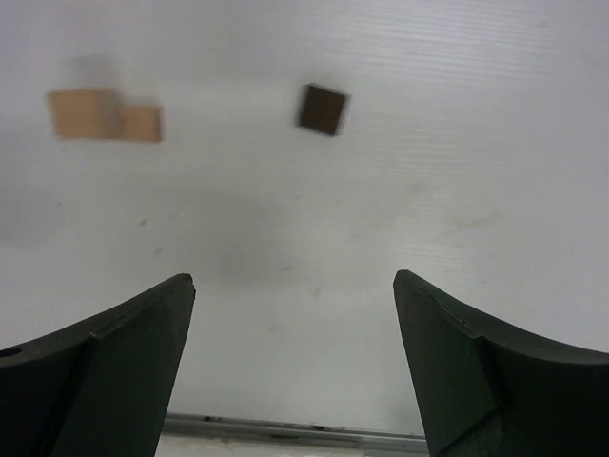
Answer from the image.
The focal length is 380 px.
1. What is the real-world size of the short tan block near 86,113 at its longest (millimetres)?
about 51 mm
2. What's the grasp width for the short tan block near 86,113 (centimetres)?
about 3.4 cm
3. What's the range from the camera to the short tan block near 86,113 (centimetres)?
about 26.4 cm
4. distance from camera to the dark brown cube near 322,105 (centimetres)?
about 25.4 cm
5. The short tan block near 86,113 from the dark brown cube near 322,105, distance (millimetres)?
about 167 mm
